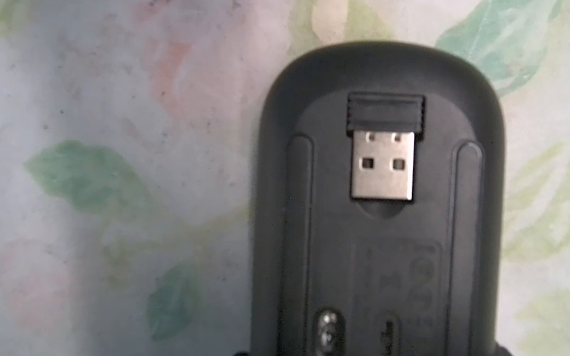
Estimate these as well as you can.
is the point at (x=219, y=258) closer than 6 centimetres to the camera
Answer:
No
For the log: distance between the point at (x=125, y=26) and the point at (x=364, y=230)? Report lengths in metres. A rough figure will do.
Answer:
About 0.08 metres
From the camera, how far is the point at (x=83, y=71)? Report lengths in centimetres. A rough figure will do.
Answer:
About 11 centimetres
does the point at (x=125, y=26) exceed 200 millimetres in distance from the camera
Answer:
No
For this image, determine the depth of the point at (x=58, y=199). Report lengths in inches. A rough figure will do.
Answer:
About 5 inches
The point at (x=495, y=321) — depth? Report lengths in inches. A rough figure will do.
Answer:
About 3 inches
